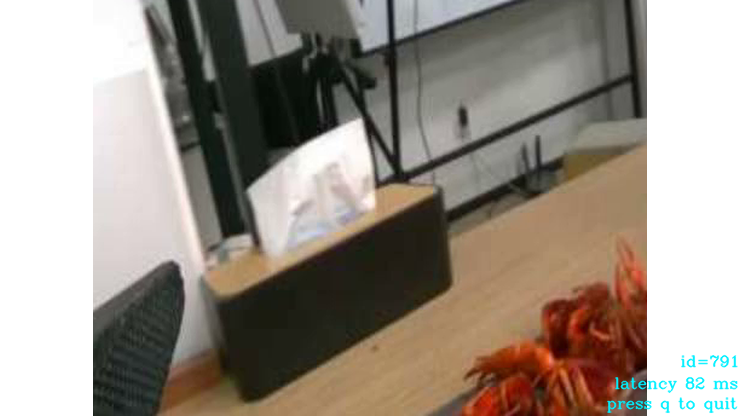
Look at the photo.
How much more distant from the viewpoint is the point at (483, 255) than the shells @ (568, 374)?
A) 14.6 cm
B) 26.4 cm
B)
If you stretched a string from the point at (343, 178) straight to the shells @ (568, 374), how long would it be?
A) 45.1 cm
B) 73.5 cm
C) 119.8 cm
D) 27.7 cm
D)
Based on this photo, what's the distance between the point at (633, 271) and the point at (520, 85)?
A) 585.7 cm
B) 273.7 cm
B)
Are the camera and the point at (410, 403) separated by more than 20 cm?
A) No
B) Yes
B)
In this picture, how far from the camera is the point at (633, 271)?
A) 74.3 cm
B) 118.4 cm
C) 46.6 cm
C)
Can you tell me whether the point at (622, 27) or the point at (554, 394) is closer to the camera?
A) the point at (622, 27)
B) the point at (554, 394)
B)
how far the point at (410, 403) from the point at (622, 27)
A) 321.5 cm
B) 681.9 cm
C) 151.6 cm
A)
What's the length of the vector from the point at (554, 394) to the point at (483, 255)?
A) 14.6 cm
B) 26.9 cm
B)
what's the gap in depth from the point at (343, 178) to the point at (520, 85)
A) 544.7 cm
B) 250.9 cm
B)
